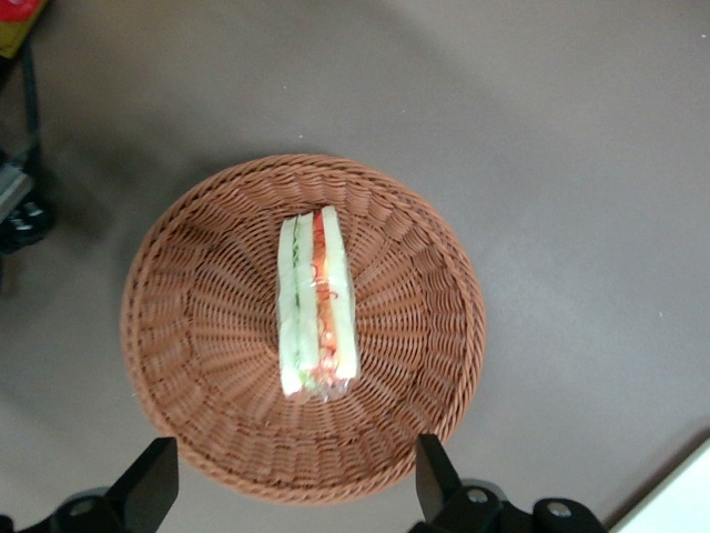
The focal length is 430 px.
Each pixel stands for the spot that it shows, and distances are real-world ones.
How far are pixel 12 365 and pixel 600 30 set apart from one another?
1.994 feet

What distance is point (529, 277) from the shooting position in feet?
1.291

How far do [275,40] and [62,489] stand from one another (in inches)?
18.59

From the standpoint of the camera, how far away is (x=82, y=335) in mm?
400

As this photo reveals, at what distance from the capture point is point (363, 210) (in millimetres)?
360

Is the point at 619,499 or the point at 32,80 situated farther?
the point at 619,499

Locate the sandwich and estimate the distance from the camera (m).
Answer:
(316, 305), 0.292 m

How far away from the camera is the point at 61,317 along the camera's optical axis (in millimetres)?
397

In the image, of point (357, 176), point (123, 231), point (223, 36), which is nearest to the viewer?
point (357, 176)

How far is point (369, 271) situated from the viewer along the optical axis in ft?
1.223

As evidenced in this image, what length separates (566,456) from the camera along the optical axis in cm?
42.3

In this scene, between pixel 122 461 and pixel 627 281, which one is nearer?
pixel 627 281

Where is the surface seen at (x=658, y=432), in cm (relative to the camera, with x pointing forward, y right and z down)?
(42.0, 29.5, 15.7)

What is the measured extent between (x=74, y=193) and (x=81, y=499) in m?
0.356

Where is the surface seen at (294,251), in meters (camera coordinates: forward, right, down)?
(0.328, -0.048, -0.016)

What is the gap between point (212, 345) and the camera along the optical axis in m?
0.386

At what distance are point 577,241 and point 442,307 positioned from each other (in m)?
0.141

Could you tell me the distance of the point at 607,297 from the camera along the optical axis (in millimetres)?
397
